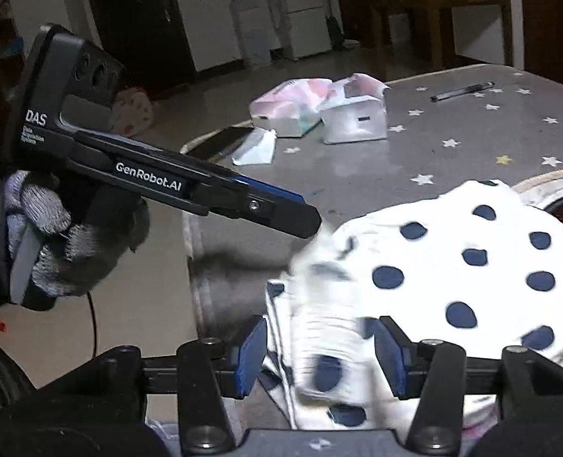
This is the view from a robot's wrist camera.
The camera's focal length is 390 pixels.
Estimate the true distance between the spot at pixel [446, 131] and the spot at pixel [532, 14]. I need it in millimetres.
2315
From where the camera stands, is the spot at pixel [406, 301] or the spot at pixel [224, 295] closer?
spot at pixel [406, 301]
Is the spot at pixel [205, 320] in excess of 200 mm from the lens?
Yep.
